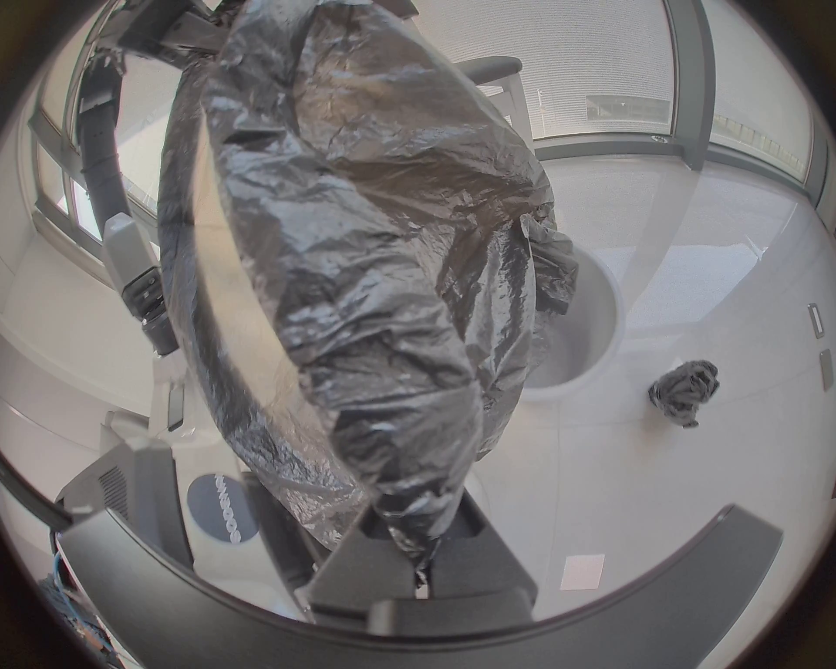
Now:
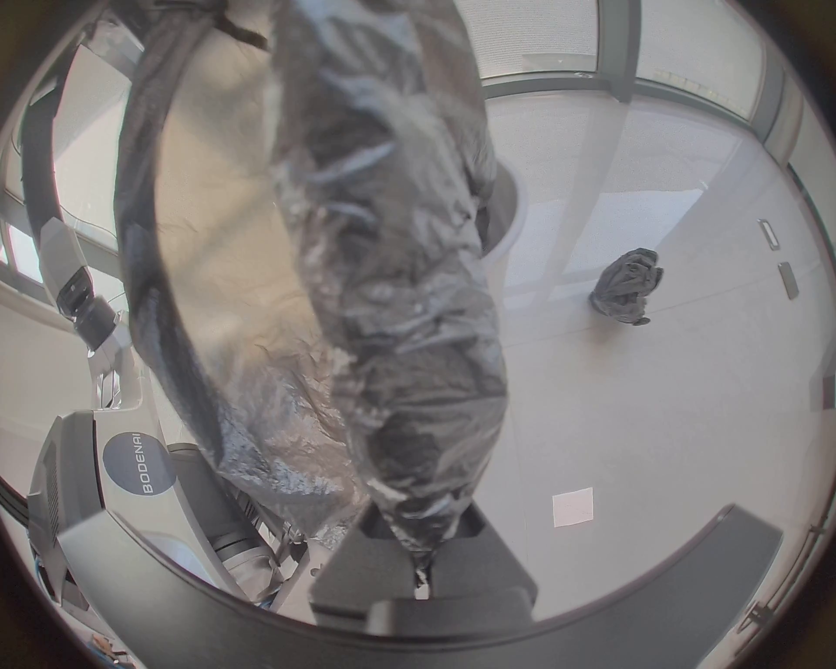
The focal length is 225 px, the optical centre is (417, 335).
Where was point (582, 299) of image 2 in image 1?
[641, 388]
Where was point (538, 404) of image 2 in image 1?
[582, 484]
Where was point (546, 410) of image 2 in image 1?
[588, 490]
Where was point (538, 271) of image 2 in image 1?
hidden
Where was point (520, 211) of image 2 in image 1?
[619, 335]
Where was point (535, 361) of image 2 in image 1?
[588, 444]
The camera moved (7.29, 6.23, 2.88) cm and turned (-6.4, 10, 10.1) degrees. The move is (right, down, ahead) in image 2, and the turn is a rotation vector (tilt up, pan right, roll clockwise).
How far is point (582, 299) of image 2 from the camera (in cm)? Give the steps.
Match in image 1: (641, 388)
Lens distortion: too large to triangulate
Estimated depth: about 36.4 cm
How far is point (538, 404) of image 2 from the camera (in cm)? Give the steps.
Match in image 1: (582, 484)
Lens distortion: too large to triangulate
Estimated depth: about 35.5 cm
